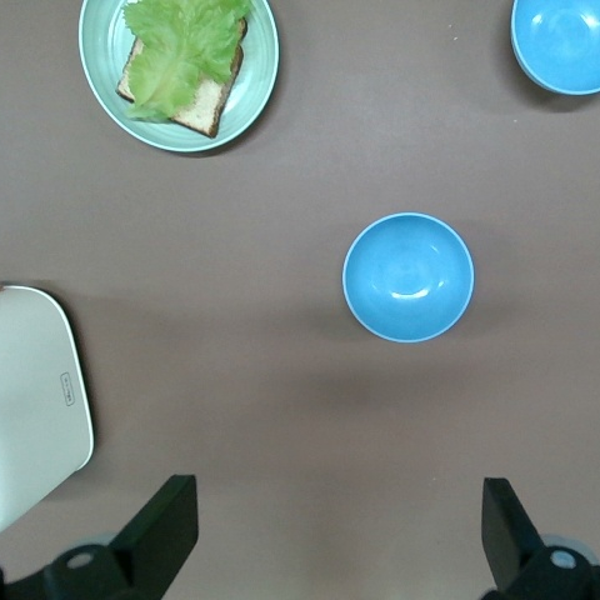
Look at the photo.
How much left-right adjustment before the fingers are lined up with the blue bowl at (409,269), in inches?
right: 2.0 in
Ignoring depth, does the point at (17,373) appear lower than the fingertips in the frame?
no
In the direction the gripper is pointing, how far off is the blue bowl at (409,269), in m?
around 0.378 m
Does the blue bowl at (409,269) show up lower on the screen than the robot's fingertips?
no
